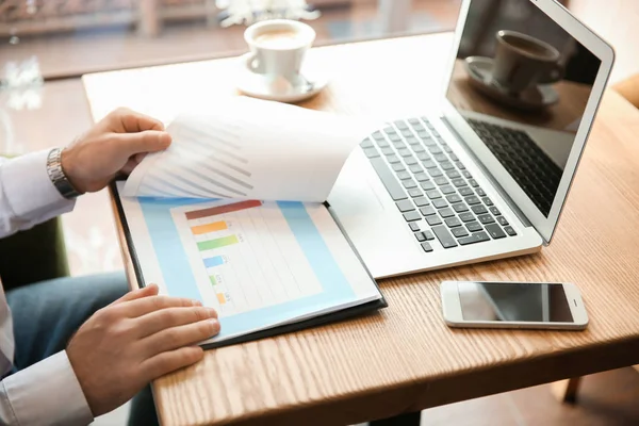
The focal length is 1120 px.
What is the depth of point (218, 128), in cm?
125.7
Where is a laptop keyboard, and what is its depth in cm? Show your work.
Location: (432, 186)
Edges: (379, 131), (484, 241)
Span in pixels = √((484 − 379)² + (241 − 131)²) = 152 px
Real span ≈ 17.0 cm
Depth = focal length × real span / span in pixels = 1120 × 17.0 / 152 = 125.3 cm
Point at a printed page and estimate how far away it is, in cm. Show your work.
Location: (248, 259)
Edges: (131, 233), (376, 287)
Span in pixels = √((376 − 131)² + (287 − 233)²) = 251 px
Real span ≈ 25.8 cm
Depth = focal length × real span / span in pixels = 1120 × 25.8 / 251 = 115.1 cm
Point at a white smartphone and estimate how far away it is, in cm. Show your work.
Location: (513, 305)
Edges: (442, 301), (585, 308)
Span in pixels = √((585 − 442)² + (308 − 301)²) = 143 px
Real span ≈ 14.2 cm
Depth = focal length × real span / span in pixels = 1120 × 14.2 / 143 = 111.2 cm
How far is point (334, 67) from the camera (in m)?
1.526
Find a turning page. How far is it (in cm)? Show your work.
Location: (249, 154)
Edges: (134, 169), (373, 129)
Span in pixels = √((373 − 134)² + (169 − 129)²) = 242 px
Real span ≈ 26.7 cm
Depth = focal length × real span / span in pixels = 1120 × 26.7 / 242 = 123.6 cm
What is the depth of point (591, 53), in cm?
112.5
